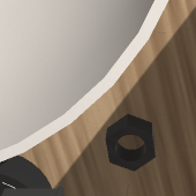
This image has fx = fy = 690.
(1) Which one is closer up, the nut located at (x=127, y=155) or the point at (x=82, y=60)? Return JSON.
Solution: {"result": "point at (x=82, y=60)"}
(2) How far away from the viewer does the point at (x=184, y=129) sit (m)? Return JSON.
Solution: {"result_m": 0.244}
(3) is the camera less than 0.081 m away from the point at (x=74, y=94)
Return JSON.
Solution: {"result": false}
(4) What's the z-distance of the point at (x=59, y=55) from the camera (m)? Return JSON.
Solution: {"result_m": 0.196}
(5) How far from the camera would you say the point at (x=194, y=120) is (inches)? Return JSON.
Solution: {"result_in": 9.5}
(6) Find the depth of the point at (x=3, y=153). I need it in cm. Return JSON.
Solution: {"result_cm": 18.4}
